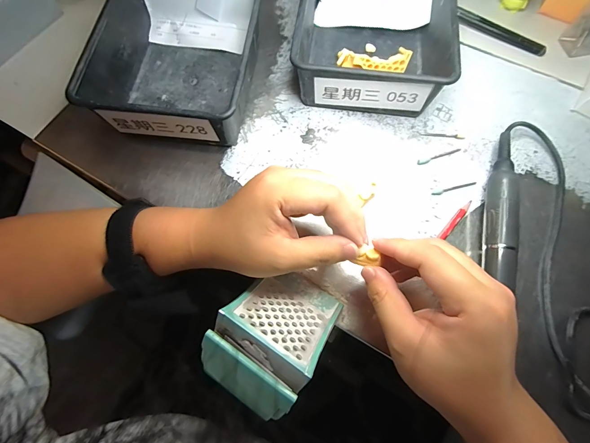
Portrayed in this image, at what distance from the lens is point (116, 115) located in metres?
0.299

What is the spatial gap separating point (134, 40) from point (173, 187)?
0.187 metres

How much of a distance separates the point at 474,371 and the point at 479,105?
29.5 centimetres

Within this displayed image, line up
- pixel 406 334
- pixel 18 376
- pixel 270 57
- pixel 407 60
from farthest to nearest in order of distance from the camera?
pixel 270 57 > pixel 407 60 > pixel 18 376 > pixel 406 334

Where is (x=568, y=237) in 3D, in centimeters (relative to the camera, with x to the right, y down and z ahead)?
(26.3, 1.5, 29.1)

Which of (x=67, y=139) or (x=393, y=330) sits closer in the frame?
(x=393, y=330)

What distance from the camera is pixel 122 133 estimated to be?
328mm

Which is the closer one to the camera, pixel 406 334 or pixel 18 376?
pixel 406 334

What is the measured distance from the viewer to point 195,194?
1.029 feet

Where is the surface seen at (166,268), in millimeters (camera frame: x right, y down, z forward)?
(-104, 38, 246)

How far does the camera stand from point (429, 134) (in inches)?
13.14

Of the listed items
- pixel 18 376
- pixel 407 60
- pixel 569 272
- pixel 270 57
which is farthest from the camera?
pixel 270 57

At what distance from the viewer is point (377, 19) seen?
14.94 inches

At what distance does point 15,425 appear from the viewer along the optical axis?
25.6 cm

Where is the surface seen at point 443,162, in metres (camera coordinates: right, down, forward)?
(0.156, -0.061, 0.318)

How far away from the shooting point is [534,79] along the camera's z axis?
1.157ft

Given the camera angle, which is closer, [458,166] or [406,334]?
[406,334]

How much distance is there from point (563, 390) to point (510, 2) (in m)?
0.441

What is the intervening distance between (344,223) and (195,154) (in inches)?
7.80

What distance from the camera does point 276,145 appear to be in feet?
1.093

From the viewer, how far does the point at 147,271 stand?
0.252 metres

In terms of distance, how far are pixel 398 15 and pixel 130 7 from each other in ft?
1.033

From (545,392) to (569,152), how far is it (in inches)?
9.49
